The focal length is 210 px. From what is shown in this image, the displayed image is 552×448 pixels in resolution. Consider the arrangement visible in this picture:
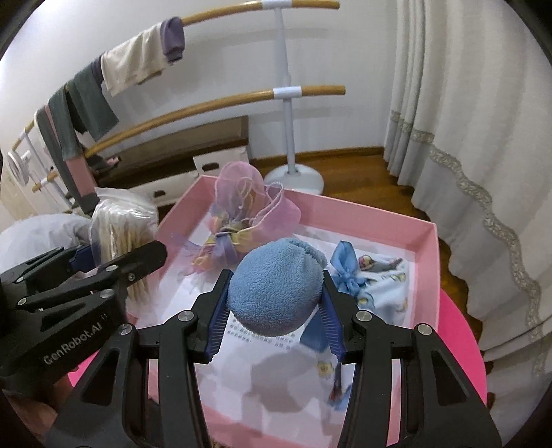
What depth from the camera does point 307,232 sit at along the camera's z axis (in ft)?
0.781

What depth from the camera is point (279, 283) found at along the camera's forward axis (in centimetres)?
9.1

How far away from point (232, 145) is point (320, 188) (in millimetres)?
603

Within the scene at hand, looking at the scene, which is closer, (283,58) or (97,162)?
(283,58)

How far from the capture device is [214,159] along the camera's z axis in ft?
3.560

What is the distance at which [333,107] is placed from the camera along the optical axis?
49.86 inches

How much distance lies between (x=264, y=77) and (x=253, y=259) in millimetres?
1322

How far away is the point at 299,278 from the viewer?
0.094 m

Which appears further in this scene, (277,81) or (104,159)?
(104,159)

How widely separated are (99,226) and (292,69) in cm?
133.5

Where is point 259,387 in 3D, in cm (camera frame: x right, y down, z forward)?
(-1.1, 14.1, 14.3)

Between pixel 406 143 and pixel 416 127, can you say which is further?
pixel 406 143

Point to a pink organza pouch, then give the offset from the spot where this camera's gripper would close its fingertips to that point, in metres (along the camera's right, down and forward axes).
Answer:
(240, 203), offset (-0.033, -0.056, 0.082)

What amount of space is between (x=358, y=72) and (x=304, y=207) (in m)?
1.374

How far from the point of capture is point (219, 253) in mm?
209

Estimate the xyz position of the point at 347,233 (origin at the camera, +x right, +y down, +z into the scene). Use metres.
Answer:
(0.082, 0.012, 0.226)

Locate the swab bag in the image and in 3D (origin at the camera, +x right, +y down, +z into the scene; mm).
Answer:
(120, 220), at (-98, -2, 112)

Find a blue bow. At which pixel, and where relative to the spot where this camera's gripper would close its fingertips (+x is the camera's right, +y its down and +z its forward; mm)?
[347,281], offset (47, 1, 1)

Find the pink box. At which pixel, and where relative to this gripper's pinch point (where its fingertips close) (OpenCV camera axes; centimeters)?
[362, 210], offset (8.8, -4.9, 7.1)

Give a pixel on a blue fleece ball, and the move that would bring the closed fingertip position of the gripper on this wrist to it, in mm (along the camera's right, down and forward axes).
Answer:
(276,286), offset (0, -9, -39)

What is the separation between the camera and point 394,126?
1.159m

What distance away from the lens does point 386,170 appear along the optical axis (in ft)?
4.687
